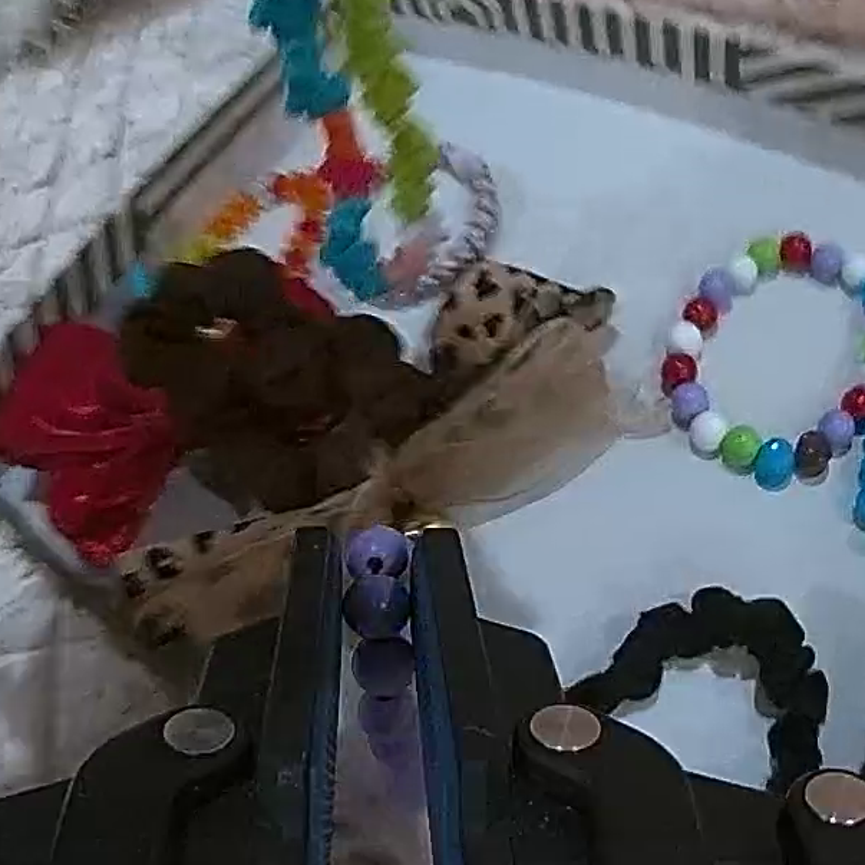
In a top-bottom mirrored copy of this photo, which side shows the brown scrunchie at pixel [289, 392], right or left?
left

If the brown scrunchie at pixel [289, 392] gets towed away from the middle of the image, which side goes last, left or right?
right

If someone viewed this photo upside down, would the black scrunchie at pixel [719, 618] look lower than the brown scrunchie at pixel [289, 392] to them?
no

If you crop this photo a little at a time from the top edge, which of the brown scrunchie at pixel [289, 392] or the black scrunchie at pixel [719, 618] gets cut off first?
the brown scrunchie

